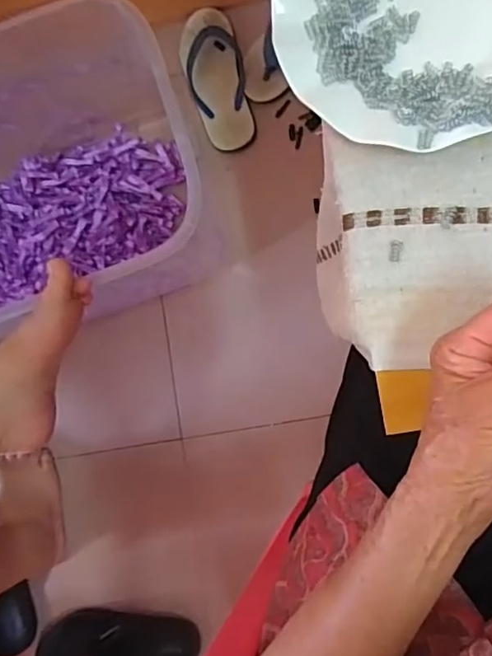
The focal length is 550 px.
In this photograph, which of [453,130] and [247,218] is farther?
[247,218]

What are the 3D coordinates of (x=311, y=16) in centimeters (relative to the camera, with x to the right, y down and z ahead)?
(4.4, -20.4, 36.3)

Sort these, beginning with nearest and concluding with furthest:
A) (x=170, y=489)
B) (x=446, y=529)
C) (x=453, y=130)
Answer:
(x=446, y=529)
(x=453, y=130)
(x=170, y=489)

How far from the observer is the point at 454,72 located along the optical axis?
0.343 meters

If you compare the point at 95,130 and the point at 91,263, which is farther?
the point at 95,130

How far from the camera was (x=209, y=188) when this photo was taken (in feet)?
2.961

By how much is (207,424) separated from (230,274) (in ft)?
0.789

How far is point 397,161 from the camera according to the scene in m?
0.354

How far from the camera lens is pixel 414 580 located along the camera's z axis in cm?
29.8

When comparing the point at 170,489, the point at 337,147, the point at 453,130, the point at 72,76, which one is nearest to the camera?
the point at 453,130

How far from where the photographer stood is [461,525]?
282 mm

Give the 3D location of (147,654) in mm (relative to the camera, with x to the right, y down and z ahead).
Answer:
(-143, 491, 851)

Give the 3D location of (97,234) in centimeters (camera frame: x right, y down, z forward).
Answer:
(-21.9, -14.1, 88.9)

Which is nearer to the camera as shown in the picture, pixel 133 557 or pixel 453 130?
pixel 453 130

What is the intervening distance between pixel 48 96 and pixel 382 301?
858mm

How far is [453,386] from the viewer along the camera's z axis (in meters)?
0.275

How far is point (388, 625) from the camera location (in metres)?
0.309

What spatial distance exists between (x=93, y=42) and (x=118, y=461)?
2.145ft

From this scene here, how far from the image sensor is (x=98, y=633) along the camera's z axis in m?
0.827

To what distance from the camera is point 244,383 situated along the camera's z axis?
0.891m

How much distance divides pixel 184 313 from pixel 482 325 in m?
0.664

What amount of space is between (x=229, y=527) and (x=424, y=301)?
0.628 m

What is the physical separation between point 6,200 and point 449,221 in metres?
0.799
